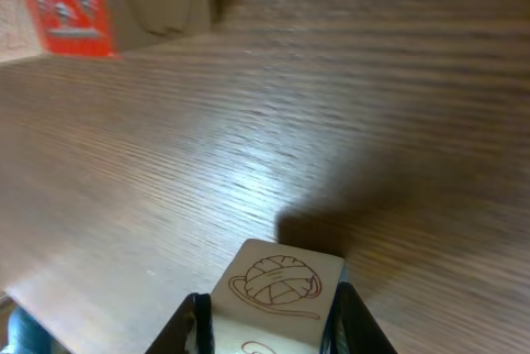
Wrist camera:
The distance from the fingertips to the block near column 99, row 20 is 3.0 inches.
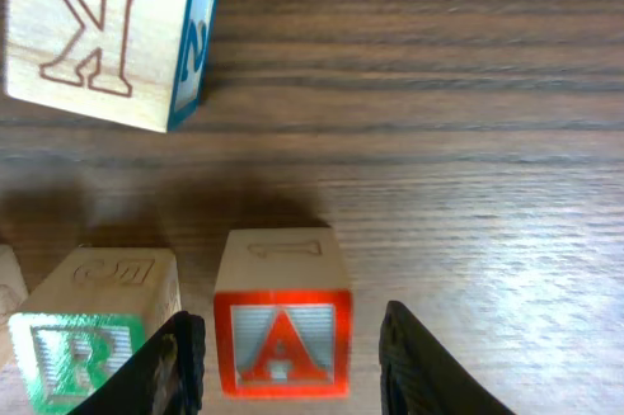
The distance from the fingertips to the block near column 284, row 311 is 0.3 inches.
